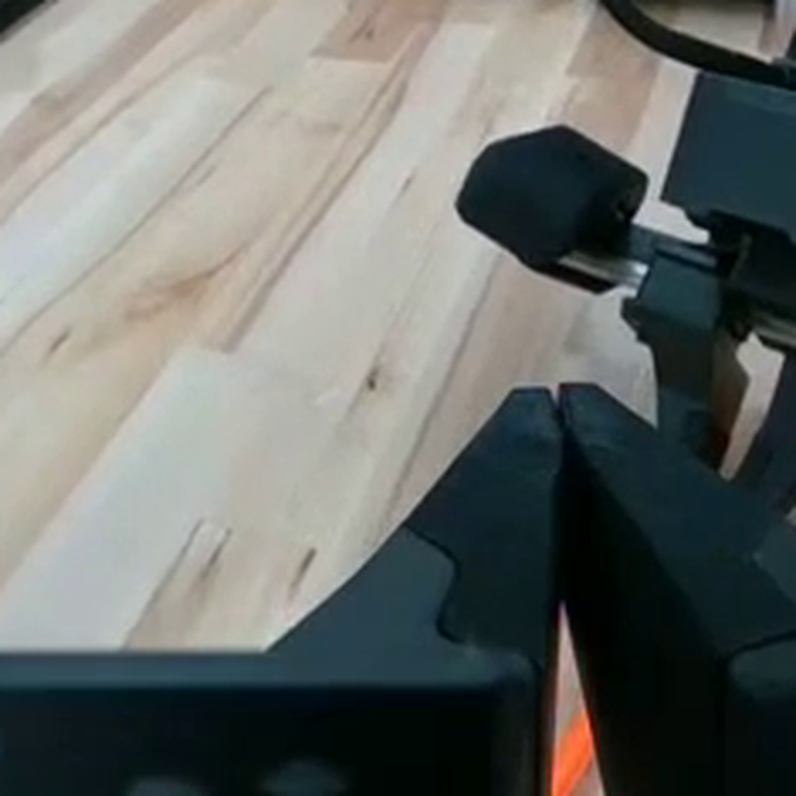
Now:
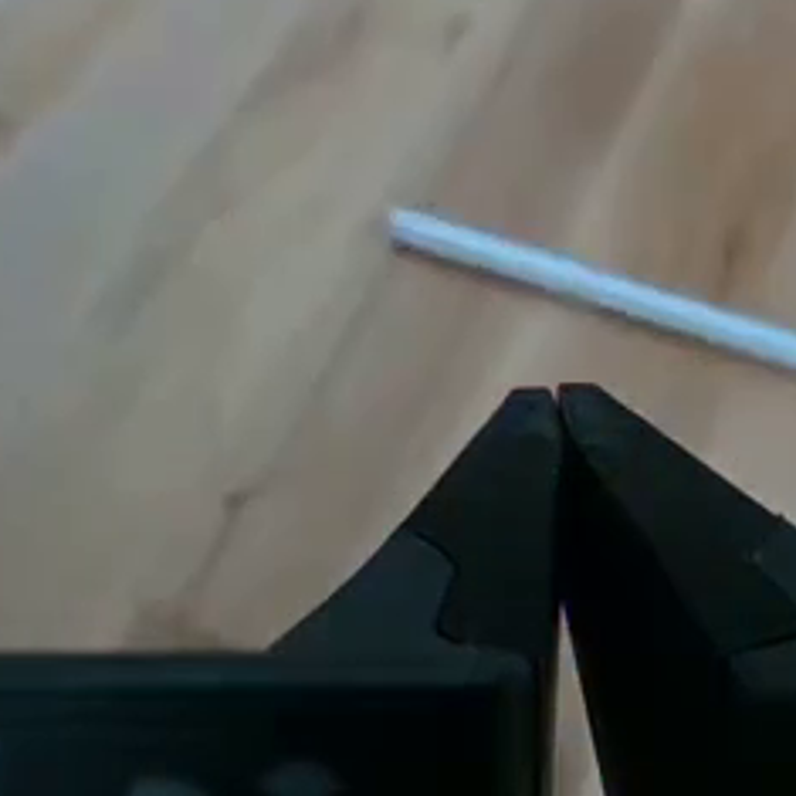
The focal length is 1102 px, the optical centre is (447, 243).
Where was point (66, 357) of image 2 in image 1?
out of view
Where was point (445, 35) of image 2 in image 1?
[293, 572]
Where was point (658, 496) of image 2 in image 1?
on the gripper
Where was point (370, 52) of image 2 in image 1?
[226, 599]
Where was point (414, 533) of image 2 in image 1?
on the gripper
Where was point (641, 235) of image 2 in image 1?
hidden
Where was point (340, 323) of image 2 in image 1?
out of view
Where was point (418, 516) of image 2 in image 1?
on the gripper
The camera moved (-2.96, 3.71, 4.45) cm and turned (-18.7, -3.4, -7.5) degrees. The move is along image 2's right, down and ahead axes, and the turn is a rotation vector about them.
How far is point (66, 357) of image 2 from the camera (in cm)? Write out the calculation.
In image 1: out of view, so can't triangulate
Depth ≈ 23.1 cm
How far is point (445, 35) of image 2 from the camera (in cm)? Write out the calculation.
In image 1: (293, 572)
Lens distortion: small
With the camera's turn undone = (293, 572) rotated by (18.7, 3.4, 7.5) degrees = (348, 186)
Parallax in y = 186 - 35 = 151 px
Pixels from centre = 186 - 243 = -57 px
Depth = (focal length × move down - pixels from centre × move ahead) / parallax = (1102 × 3.71 - (-57) × 4.45) / 151 = (4088.42 - (-253.65)) / 151 = 4342.07 / 151 = 28.8 cm
